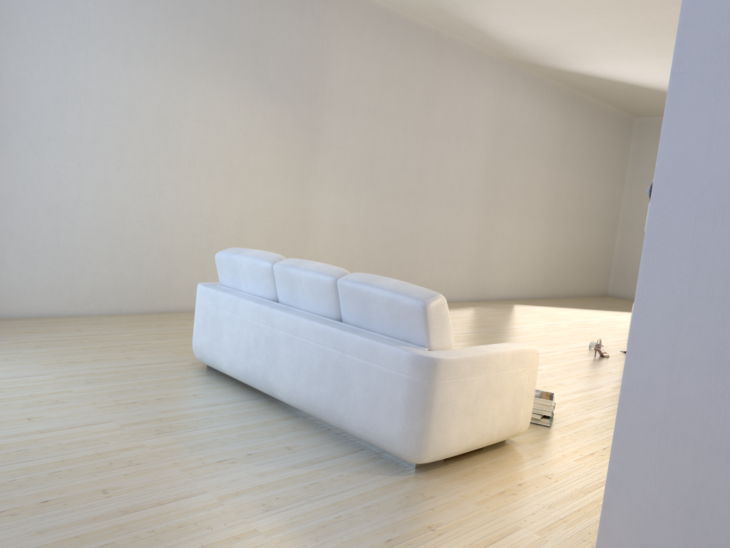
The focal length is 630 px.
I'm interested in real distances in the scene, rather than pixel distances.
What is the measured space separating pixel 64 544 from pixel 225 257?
7.50 feet

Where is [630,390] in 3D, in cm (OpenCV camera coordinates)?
(92, 40, 219)

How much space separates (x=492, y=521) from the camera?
2.56 meters

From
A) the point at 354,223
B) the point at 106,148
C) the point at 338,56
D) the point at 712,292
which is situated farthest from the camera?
the point at 354,223

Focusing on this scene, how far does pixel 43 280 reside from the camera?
17.2 feet

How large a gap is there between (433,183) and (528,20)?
90.5 inches

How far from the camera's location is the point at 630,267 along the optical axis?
12569 millimetres

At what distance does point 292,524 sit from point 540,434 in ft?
6.20

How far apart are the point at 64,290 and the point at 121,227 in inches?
28.4

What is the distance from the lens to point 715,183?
200 centimetres

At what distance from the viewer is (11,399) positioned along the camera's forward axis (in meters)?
3.31

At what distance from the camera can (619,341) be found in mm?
7383

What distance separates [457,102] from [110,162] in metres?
4.87

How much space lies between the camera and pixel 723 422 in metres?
1.98

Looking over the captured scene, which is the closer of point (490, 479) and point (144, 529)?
point (144, 529)

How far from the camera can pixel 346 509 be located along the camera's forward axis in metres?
2.53

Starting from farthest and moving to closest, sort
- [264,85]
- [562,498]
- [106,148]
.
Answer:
[264,85], [106,148], [562,498]

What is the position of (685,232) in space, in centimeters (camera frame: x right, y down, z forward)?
(105, -14, 206)

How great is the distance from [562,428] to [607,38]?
5700 millimetres

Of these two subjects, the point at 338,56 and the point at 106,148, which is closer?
the point at 106,148

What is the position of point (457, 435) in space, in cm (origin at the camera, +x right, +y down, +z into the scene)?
(44, 77, 300)

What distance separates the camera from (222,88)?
6.11 meters
